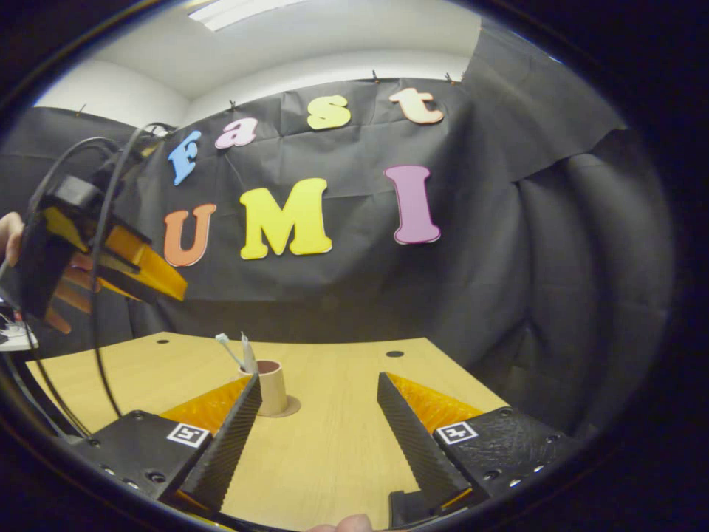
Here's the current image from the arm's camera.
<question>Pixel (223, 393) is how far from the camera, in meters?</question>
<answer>Approximately 0.100 m.</answer>
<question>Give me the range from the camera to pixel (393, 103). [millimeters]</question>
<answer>Pixel (393, 103) sits about 806 mm away.</answer>
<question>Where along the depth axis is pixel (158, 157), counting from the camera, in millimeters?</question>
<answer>938 mm or so.</answer>
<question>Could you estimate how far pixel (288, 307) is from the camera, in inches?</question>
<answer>About 30.3 in from the camera.</answer>
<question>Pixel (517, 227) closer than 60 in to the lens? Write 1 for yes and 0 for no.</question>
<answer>1</answer>
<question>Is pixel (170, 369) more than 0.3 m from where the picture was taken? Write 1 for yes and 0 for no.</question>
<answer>1</answer>
